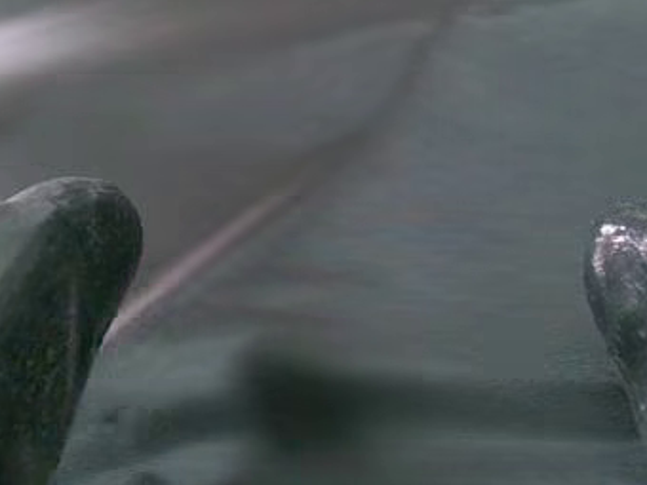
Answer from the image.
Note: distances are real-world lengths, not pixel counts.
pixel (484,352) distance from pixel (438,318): 0.9 cm
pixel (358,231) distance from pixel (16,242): 7.0 cm
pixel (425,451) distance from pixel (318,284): 3.4 cm
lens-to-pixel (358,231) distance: 13.5 cm
